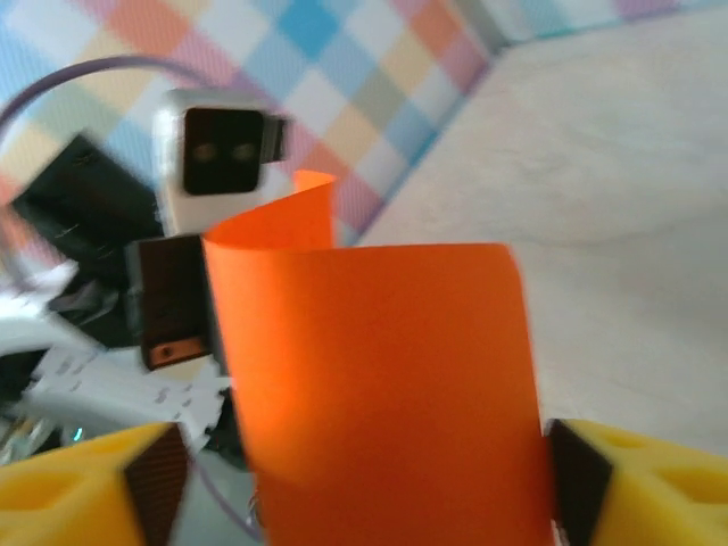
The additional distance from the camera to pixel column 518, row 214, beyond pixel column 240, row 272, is 0.49 m.
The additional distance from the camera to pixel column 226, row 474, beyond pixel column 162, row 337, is 0.50 m.
